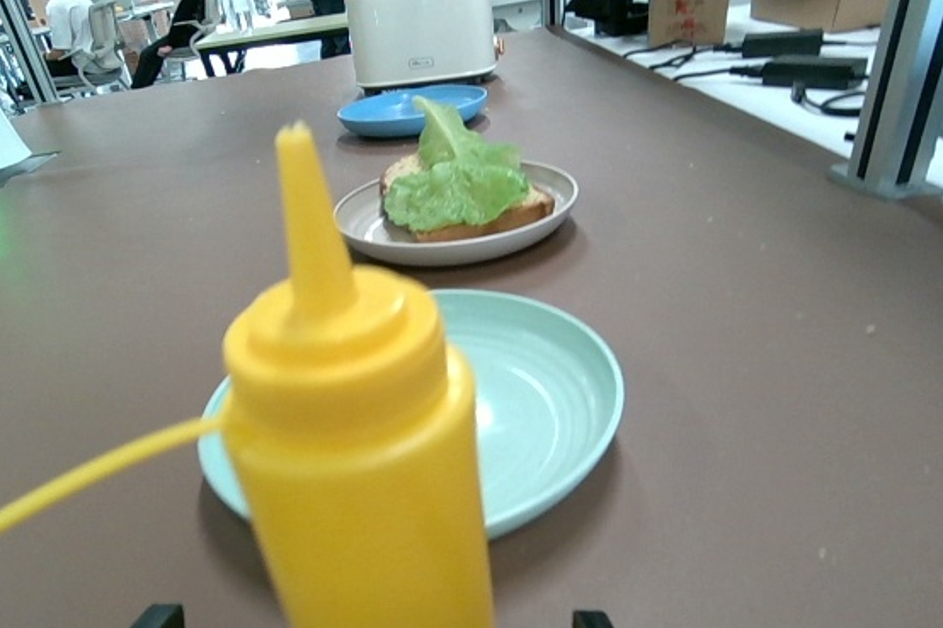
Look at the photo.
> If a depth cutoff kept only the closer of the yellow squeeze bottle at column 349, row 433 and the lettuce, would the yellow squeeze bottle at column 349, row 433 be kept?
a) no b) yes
b) yes
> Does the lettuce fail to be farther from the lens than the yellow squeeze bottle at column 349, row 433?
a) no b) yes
a) no
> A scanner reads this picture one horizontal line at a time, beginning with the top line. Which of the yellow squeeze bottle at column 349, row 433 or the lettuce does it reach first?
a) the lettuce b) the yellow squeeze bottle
a) the lettuce
